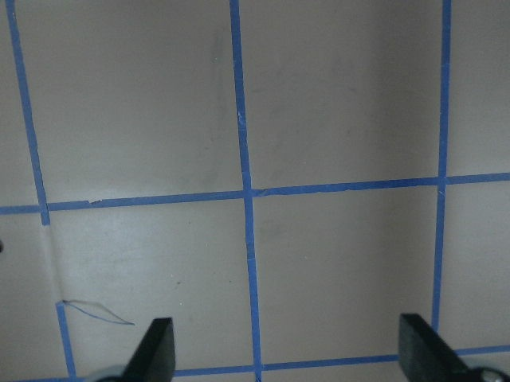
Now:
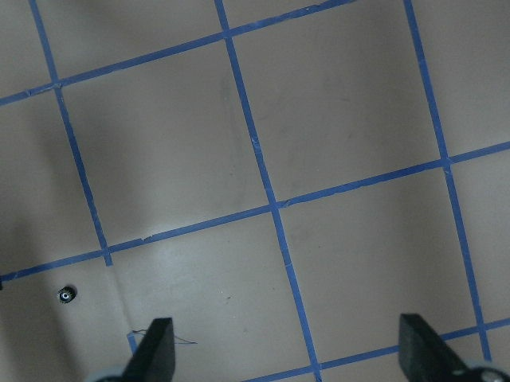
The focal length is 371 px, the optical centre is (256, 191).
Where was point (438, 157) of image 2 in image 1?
[435, 175]
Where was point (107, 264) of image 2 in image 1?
[44, 223]
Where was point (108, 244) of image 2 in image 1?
[48, 201]
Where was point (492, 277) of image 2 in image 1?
[456, 307]
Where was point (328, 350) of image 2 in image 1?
[275, 353]
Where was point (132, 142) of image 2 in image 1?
[95, 87]
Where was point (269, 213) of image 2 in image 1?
[241, 200]
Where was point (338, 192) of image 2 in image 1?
[321, 191]
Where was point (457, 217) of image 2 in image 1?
[438, 241]
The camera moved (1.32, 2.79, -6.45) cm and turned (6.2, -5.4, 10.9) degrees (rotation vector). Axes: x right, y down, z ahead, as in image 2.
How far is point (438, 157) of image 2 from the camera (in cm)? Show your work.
Match in image 1: (435, 175)
Lens distortion: small
Corrected for the turn = (435, 175) rotated by (-6.2, 5.4, -10.9) degrees = (476, 177)
Parallax in x = 476 - 438 = 38 px
Pixels from centre = 476 - 256 = 220 px
Depth = (focal length × move right - pixels from centre × move ahead) / parallax = (371 × 1.32 - 220 × (-6.45)) / 38 = (489.72 - (-1419)) / 38 = 1908.72 / 38 = 50.2 cm
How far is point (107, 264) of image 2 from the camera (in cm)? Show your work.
Match in image 1: (44, 223)
Lens distortion: small
Corrected for the turn = (44, 223) rotated by (-6.2, 5.4, -10.9) degrees = (97, 297)
Parallax in y = 297 - 264 = 33 px
Pixels from centre = 297 - 191 = 106 px
Depth = (focal length × move down - pixels from centre × move ahead) / parallax = (371 × 2.79 - 106 × (-6.45)) / 33 = (1035.09 - (-683.7)) / 33 = 1718.79 / 33 = 52.1 cm
